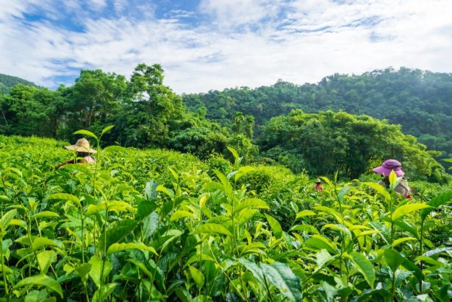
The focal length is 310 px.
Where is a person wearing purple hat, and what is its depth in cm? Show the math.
Location: (399, 174)
Endpoints: (382, 163), (411, 197)
Apparent span = sqrt((411 - 382)^2 + (197 - 163)^2) = 45 px
Physical span: about 53.3 cm
Depth = focal length * physical span / apparent span = 310 * 53.3 / 45 = 367.2 cm
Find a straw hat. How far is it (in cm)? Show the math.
Location: (81, 146)
Endpoints: (65, 146), (96, 151)
Apparent span = sqrt((96 - 65)^2 + (151 - 146)^2) = 31 px
Physical span: about 38.0 cm
Depth = focal length * physical span / apparent span = 310 * 38.0 / 31 = 380.0 cm
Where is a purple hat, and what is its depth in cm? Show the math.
Location: (389, 167)
Endpoints: (373, 169), (401, 168)
Apparent span = sqrt((401 - 373)^2 + (169 - 168)^2) = 28 px
Physical span: about 36.4 cm
Depth = focal length * physical span / apparent span = 310 * 36.4 / 28 = 403.0 cm
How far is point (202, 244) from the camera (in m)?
1.286
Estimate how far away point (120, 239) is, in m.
1.141
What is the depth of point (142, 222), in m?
1.276
